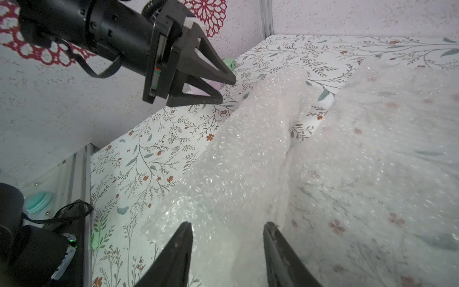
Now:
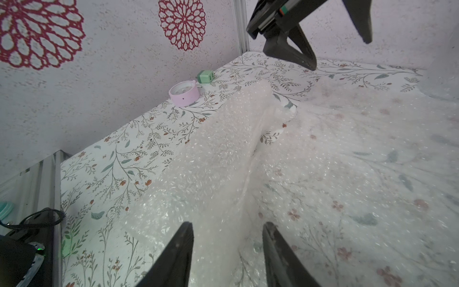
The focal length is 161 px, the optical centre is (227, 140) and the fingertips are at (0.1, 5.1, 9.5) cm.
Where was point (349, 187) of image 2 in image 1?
[413, 197]
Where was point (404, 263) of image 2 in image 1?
out of view
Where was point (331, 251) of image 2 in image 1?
[392, 279]
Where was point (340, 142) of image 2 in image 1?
[396, 138]
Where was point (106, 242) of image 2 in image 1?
[131, 239]
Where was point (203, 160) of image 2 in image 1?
[233, 162]
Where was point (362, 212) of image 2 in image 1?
[436, 232]
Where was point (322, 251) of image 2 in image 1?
[379, 278]
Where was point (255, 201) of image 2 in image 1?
[287, 207]
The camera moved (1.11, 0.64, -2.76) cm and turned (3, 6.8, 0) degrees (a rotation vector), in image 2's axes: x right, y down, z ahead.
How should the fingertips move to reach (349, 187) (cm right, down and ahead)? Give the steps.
Same point in image 1: (413, 197)
Lens distortion: small
With the camera's turn undone = (413, 197) rotated by (-3, -6.8, 0) degrees = (376, 199)
Disparity in x = 376 - 349 = 27 px
Pixels from centre = 376 - 227 = 149 px
Depth = (focal length × move right - pixels from centre × move ahead) / disparity = (161 × 1.11 - 149 × (-2.76)) / 27 = (178.71 - (-411.24)) / 27 = 589.95 / 27 = 21.9 cm
Right of the camera ≈ 16.7 cm
Down from the camera ≈ 5.9 cm
From the fingertips = (right, down, depth) - fingertips = (16.7, 5.9, 21.9) - (0.1, 5.1, 9.5) = (16.6, 0.8, 12.4) cm
Between the fingers? no
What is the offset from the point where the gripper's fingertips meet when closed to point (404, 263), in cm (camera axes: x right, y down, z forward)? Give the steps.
Same point in image 1: out of view, so can't triangulate
Depth by eye ≈ 15.7 cm
Right of the camera ≈ 17.4 cm
Down from the camera ≈ 11.2 cm
From the fingertips = (right, down, depth) - fingertips = (17.4, 11.2, 15.7) - (0.1, 5.1, 9.5) = (17.3, 6.1, 6.2) cm
Between the fingers? no
